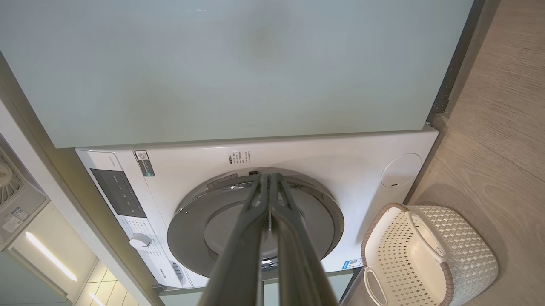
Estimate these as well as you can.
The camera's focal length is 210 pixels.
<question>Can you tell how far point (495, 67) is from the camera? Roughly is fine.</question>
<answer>38 centimetres</answer>
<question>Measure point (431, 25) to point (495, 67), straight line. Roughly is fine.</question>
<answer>17 centimetres</answer>
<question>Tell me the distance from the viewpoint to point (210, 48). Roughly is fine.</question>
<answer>32 centimetres</answer>
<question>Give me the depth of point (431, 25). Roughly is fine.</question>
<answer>35 centimetres</answer>
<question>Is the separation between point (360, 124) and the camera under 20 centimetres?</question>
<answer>nope</answer>
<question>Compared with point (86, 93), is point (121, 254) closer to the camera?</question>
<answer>nope</answer>
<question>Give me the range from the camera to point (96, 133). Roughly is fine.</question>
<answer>37 centimetres</answer>
